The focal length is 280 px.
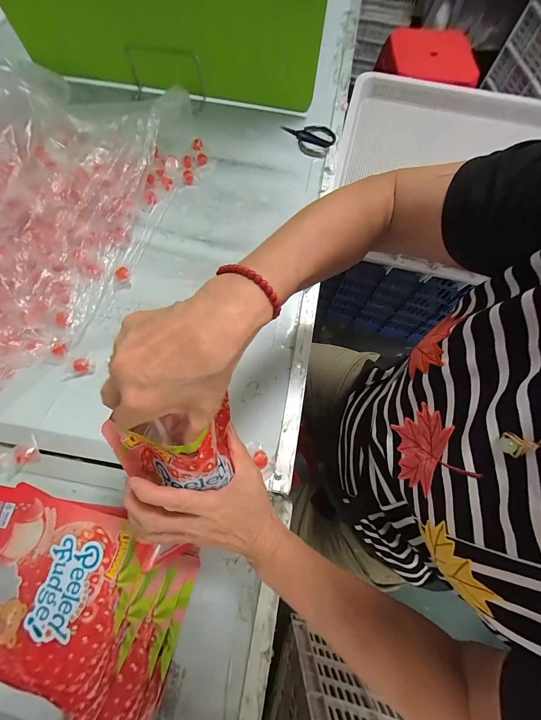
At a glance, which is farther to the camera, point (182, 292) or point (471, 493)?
point (182, 292)

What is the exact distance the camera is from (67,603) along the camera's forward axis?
12.08 inches

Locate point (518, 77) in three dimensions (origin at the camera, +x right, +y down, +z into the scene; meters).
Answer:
(1.224, -1.393, 1.386)

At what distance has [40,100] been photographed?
1.526ft

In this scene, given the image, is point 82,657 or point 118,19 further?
point 118,19

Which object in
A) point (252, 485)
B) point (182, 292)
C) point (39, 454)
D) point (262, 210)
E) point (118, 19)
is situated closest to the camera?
point (252, 485)

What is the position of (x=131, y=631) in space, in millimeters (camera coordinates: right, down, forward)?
(-150, 292, 302)

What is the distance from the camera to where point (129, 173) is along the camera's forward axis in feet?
1.62

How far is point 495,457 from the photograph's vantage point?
19.5 centimetres

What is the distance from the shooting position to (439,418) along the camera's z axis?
0.24 meters

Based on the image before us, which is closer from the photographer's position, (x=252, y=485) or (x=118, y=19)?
(x=252, y=485)

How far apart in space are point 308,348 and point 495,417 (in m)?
0.27

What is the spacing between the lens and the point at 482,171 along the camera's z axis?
0.661ft

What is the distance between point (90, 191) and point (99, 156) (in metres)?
0.07

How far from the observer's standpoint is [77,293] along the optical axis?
0.45 metres

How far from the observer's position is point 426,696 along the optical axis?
0.22 m

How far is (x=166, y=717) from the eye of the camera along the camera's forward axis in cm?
30.9

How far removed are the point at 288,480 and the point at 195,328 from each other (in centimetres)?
28.2

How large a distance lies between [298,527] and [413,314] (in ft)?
3.01

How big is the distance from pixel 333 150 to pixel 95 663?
0.92 meters

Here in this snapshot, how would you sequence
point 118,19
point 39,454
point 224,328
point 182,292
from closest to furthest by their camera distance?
point 224,328 < point 39,454 < point 182,292 < point 118,19

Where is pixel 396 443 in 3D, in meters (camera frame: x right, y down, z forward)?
(0.128, 0.084, 0.285)
